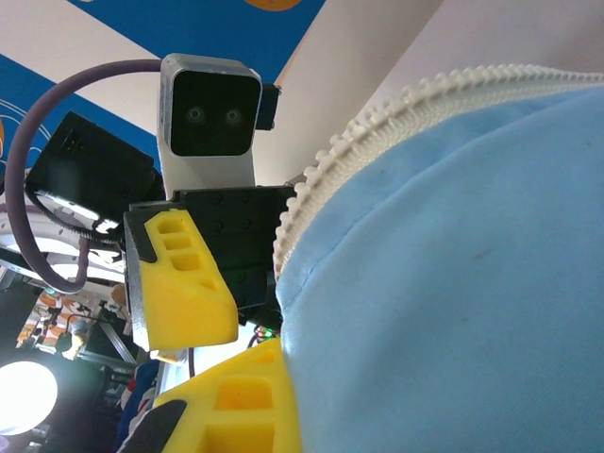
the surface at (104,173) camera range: 22.4 cm
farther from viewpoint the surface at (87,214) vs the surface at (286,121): The surface at (286,121)
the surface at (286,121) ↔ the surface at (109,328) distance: 277.9 cm
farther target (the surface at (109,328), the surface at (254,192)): The surface at (109,328)
